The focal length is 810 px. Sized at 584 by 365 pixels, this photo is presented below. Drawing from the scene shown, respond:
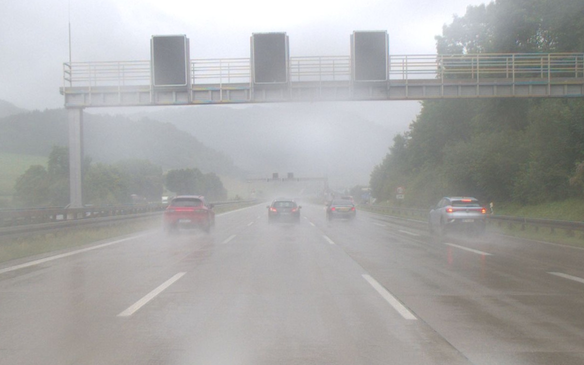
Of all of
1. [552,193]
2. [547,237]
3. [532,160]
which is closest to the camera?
[547,237]

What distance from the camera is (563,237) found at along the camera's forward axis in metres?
29.5

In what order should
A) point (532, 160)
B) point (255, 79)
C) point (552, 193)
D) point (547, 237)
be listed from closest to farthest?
point (547, 237), point (255, 79), point (552, 193), point (532, 160)

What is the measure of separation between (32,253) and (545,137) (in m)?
33.8

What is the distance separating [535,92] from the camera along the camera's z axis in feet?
111

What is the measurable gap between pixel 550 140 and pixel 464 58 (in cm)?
1494

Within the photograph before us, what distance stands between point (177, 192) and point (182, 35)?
20.2 feet

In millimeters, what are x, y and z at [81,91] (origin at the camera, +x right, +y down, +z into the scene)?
(-8742, -3592, 33720)

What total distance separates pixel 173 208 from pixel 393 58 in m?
10.9

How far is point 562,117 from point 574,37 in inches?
563

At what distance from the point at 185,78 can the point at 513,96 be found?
13.7m

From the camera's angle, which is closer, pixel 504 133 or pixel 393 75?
pixel 393 75

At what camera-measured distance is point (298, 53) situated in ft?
110

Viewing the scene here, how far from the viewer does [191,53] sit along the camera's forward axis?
110 feet

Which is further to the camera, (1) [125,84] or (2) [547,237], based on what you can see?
(1) [125,84]

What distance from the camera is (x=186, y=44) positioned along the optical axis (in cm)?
3338

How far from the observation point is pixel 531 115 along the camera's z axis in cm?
4610

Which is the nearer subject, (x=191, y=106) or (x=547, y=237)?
(x=547, y=237)

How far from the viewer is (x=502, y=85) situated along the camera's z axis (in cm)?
3400

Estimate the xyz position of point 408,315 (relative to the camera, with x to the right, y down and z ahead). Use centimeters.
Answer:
(158, 172, 1089)

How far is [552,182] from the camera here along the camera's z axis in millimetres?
44009

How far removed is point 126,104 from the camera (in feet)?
110

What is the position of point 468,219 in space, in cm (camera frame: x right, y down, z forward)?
(717, 144, 3258)
